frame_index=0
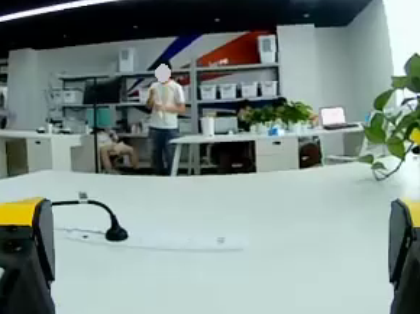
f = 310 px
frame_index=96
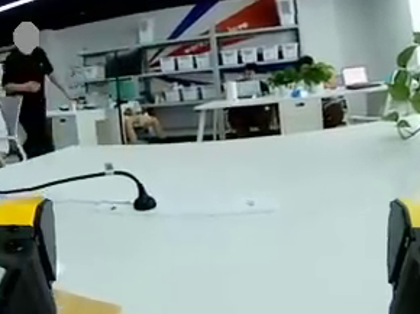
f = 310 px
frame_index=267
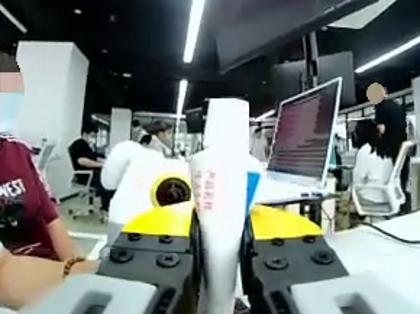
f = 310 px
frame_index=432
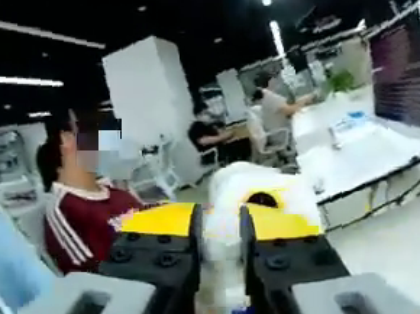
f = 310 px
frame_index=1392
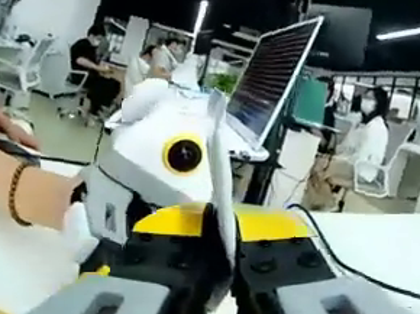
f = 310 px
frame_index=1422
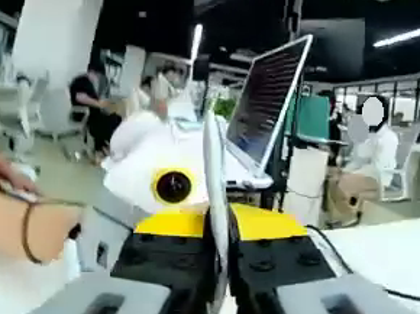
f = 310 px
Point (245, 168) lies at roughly 56 cm from the camera.
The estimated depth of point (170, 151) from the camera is 20 cm.
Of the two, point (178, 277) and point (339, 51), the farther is point (339, 51).
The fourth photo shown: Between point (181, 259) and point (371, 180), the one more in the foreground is point (181, 259).
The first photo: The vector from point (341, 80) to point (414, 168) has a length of 459 cm.
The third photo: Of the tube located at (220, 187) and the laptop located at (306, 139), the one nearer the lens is the tube.
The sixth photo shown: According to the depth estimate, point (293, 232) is 9 cm from the camera.
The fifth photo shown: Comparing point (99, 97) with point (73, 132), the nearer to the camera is point (73, 132).
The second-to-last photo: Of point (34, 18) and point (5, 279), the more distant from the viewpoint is point (34, 18).
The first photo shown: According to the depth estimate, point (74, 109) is 524 cm from the camera.
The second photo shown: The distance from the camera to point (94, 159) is 88 cm.
